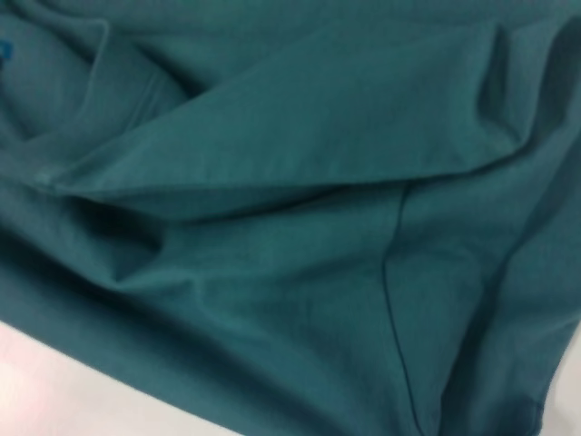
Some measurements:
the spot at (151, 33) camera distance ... 10.1 inches
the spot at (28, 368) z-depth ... 10.2 inches
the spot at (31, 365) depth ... 10.2 inches
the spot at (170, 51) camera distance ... 9.9 inches
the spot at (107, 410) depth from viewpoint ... 9.8 inches
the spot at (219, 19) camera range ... 9.8 inches
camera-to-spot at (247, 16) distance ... 9.7 inches
